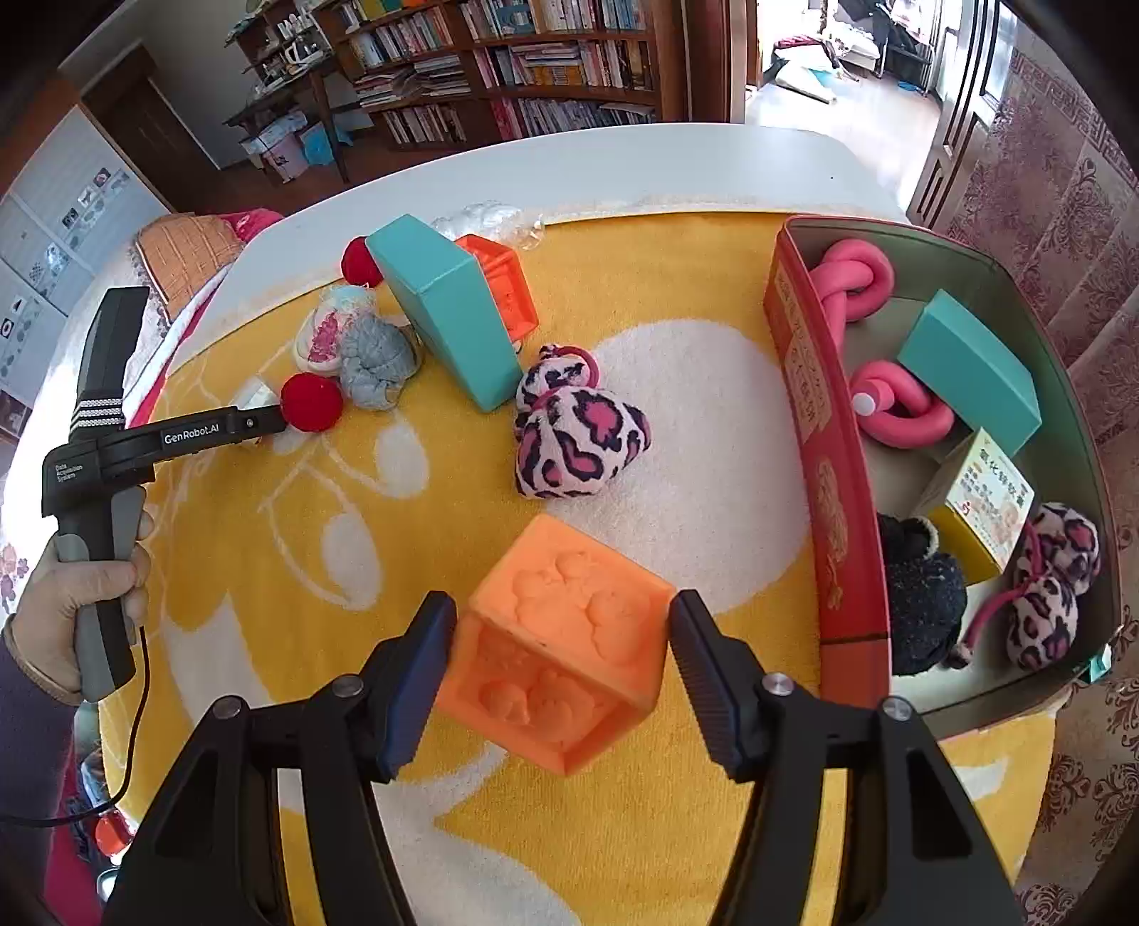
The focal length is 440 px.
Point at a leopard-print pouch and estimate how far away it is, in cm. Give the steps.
Pixel: (577, 442)
Opposite edges: (515, 471), (605, 390)
Apparent size = sqrt((605 - 515)^2 + (471 - 390)^2) = 121 px
Actual size: about 5.1 cm
Distance = focal length * actual size / apparent size = 440 * 5.1 / 121 = 18.5 cm
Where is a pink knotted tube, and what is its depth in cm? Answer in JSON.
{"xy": [855, 278], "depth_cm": 17.5}
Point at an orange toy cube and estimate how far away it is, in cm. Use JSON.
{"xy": [563, 642], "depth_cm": 10.6}
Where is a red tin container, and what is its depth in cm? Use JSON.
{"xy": [826, 456], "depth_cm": 15.4}
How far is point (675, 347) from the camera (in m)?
0.221
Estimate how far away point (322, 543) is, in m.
0.221
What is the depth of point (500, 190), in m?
0.324
